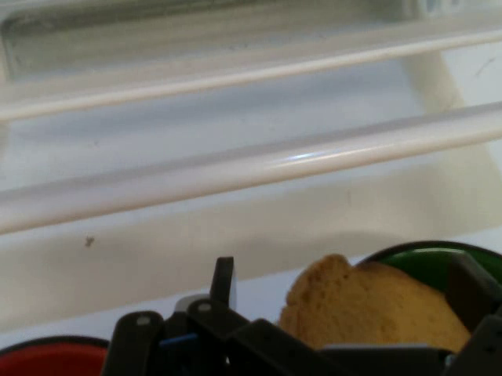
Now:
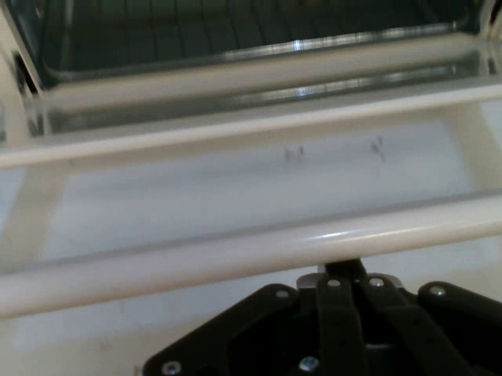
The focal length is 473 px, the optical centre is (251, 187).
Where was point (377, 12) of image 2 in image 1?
out of view
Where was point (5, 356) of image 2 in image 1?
out of view
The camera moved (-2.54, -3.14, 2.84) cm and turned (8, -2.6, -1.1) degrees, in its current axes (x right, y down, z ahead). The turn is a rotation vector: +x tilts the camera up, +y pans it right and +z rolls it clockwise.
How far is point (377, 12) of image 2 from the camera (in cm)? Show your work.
Same point in image 1: out of view, so can't triangulate
Depth ≈ 43.6 cm
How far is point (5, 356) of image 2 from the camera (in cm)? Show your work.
Same point in image 1: out of view, so can't triangulate
Depth ≈ 29.4 cm
